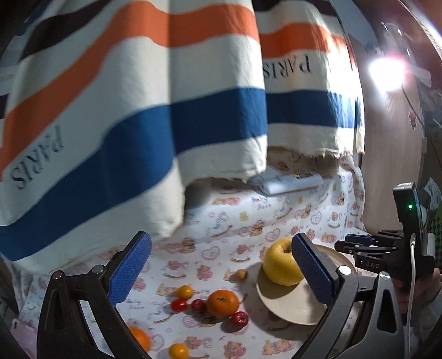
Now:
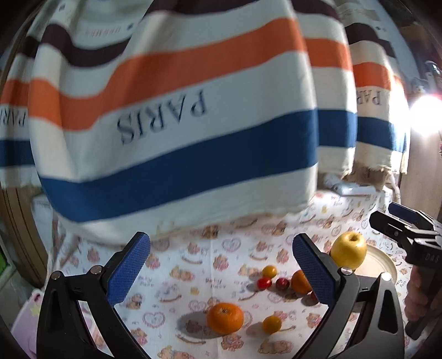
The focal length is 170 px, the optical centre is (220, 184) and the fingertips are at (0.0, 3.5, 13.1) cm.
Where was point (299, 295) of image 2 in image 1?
[219, 319]
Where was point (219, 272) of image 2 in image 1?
[138, 292]
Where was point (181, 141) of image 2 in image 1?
[53, 179]
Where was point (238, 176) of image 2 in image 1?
[98, 207]
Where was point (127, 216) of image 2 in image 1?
[38, 253]
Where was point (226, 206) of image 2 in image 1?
[99, 238]
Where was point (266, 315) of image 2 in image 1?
[175, 341]
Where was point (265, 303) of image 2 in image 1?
[179, 327]
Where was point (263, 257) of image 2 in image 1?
[181, 275]
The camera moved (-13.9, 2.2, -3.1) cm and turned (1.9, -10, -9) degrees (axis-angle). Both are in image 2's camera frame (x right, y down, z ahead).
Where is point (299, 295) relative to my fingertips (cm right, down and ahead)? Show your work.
Same point in image 1: (219, 319)
Lens distortion: too large to triangulate
Depth by eye: about 22.9 cm
Right of the camera: about 14.1 cm
Down from the camera: about 19.7 cm
From the fingertips = (right, down, depth) - fingertips = (14.1, 19.7, 22.9) - (0.0, 3.5, 13.1) = (14.1, 16.2, 9.8) cm
Between the fingers? no
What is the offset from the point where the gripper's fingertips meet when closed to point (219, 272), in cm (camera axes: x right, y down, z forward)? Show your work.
Same point in image 1: (138, 292)
Lens distortion: too large to triangulate
Depth by eye: about 29.6 cm
Right of the camera: about -0.1 cm
Down from the camera: about 16.9 cm
From the fingertips = (right, down, depth) - fingertips = (-0.1, 16.9, 29.6) - (0.0, 3.5, 13.1) = (-0.1, 13.4, 16.5) cm
Between the fingers? no
